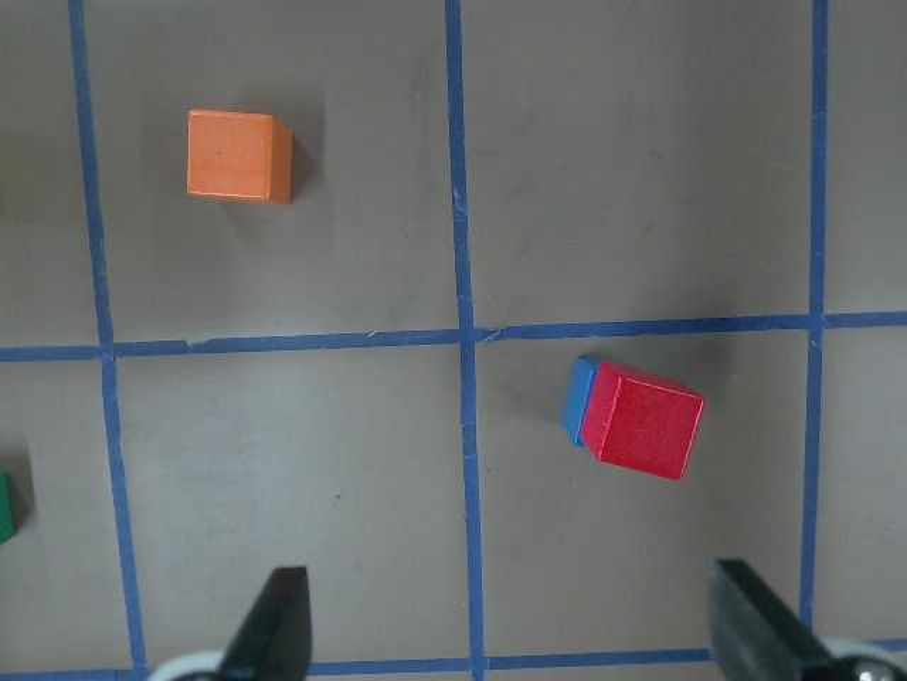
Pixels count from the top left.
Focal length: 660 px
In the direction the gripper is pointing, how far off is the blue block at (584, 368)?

26.1 centimetres

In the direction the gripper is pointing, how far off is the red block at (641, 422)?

19.7 centimetres

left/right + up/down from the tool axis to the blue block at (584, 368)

Right: 6.8 centimetres, up: 1.1 centimetres

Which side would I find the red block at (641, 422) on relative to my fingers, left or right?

Right

